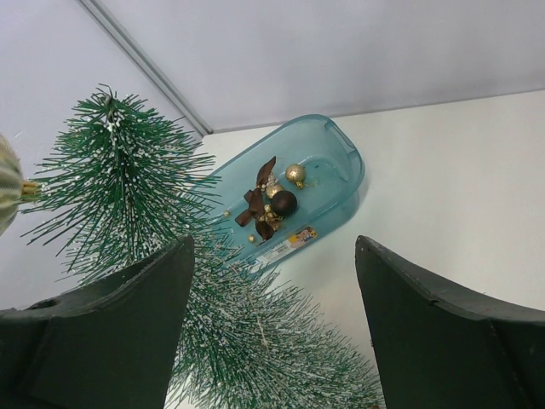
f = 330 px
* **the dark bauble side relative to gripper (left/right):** right
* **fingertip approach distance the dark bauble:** 29.5 cm
